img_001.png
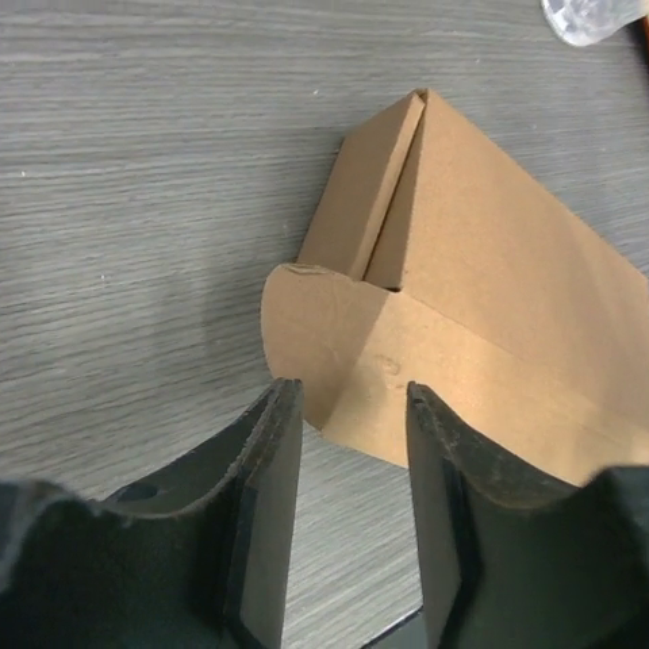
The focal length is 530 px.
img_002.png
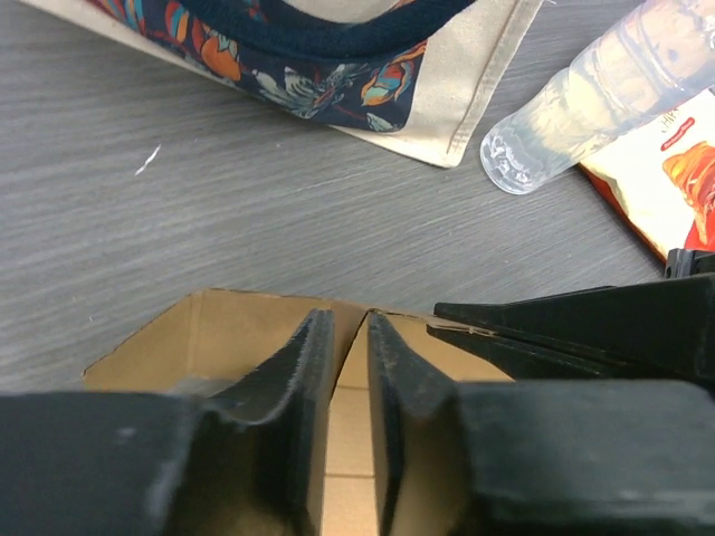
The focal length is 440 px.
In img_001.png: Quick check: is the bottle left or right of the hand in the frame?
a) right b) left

a)

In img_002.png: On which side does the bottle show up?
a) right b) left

a)

